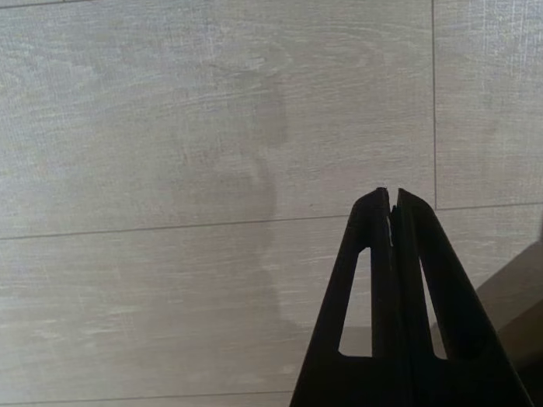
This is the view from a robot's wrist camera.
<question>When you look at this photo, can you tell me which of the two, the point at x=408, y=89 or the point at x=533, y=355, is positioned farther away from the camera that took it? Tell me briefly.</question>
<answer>The point at x=533, y=355.</answer>
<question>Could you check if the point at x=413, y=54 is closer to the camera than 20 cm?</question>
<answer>No</answer>
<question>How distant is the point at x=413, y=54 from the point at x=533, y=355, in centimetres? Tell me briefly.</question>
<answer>approx 32.2 cm</answer>
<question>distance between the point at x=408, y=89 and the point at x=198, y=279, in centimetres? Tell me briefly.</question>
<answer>They're about 26.4 cm apart.</answer>
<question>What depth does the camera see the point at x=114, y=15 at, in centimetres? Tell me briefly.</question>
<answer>That's 42.8 cm.</answer>
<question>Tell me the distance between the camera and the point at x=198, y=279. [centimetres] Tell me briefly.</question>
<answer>The camera is 50.2 cm from the point at x=198, y=279.</answer>
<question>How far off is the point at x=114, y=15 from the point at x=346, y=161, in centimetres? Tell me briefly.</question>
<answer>approx 21.9 cm</answer>
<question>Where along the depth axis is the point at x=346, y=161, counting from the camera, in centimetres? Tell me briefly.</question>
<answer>It's roughly 43.7 cm from the lens.</answer>
